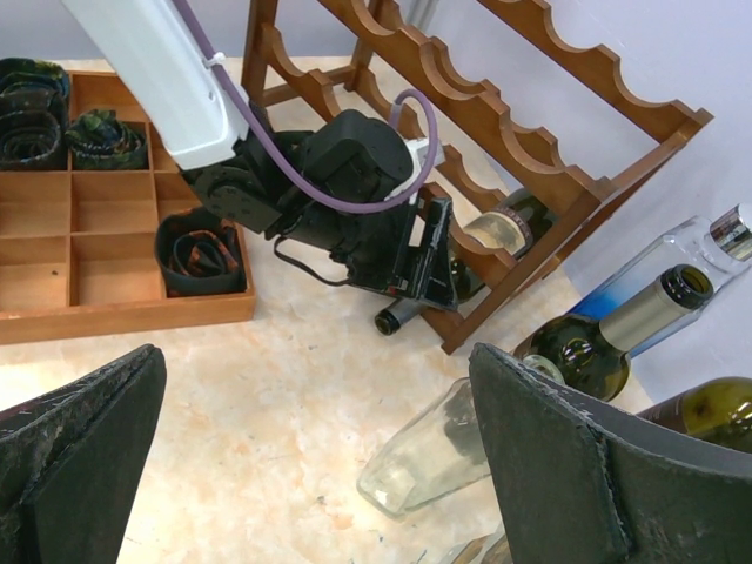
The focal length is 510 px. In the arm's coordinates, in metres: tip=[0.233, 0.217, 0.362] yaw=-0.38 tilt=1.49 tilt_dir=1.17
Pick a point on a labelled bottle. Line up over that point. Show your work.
Labelled bottle: pixel (717, 246)
Spot straight below the gripper: (212, 543)
Offset right in the image ≈ 0.289 m
Offset up in the image ≈ 0.149 m
Image right, in the arm's axes = (cos(yaw), sin(yaw)) = (cos(-0.38), sin(-0.38)) = (0.929, -0.371)
Image up, in the arm's axes = (-sin(yaw), cos(yaw)) = (0.371, 0.929)
Move = offset right × image right + offset up × image up = 0.289 × (0.929, -0.371) + 0.149 × (0.371, 0.929) = (0.324, 0.031) m
New position = tip + move = (0.233, 0.217) + (0.324, 0.031) = (0.557, 0.248) m
Distance to move = √(0.324² + 0.031²) = 0.325 m
Lined up to begin with (within 0.02 m)? 0.325 ≥ 0.02, so no
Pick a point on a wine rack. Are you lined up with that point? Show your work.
Wine rack: pixel (582, 196)
Spot straight below the gripper: (212, 543)
Offset right in the image ≈ 0.225 m
Offset up in the image ≈ 0.208 m
Image right, in the arm's axes = (cos(yaw), sin(yaw)) = (cos(-0.38), sin(-0.38)) = (0.929, -0.371)
Image up, in the arm's axes = (-sin(yaw), cos(yaw)) = (0.371, 0.929)
Move = offset right × image right + offset up × image up = 0.225 × (0.929, -0.371) + 0.208 × (0.371, 0.929) = (0.286, 0.110) m
New position = tip + move = (0.233, 0.217) + (0.286, 0.110) = (0.519, 0.327) m
Distance to move = √(0.286² + 0.110²) = 0.306 m
Lined up (within 0.02 m)? 0.306 ≥ 0.02, so no
